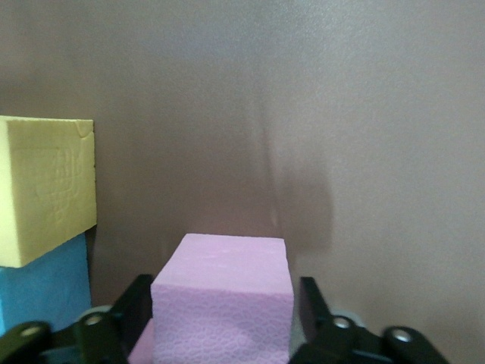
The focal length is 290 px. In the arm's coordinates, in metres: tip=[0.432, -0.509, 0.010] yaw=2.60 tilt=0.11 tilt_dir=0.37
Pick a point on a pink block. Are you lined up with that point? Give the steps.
Pink block: at (220, 299)
Going straight down, the gripper lands at: (226, 296)
Gap right in the picture: about 0.004 m
Gap up in the picture: about 0.022 m
Picture right, in the arm's axes = (cos(yaw), sin(yaw)) = (cos(2.60), sin(2.60)) = (-0.857, 0.516)
Picture up, in the arm's axes = (-sin(yaw), cos(yaw)) = (-0.516, -0.857)
Move = gap right * picture right + gap up * picture up = 0.004 * (-0.857, 0.516) + 0.022 * (-0.516, -0.857) = (-0.015, -0.017) m
Target = tip + move = (0.432, -0.509) + (-0.015, -0.017) = (0.417, -0.526) m
Distance to move = sqrt((-0.015)^2 + (-0.017)^2) = 0.023 m
Lined up (within 0.02 m)? 0.023 >= 0.02, so no
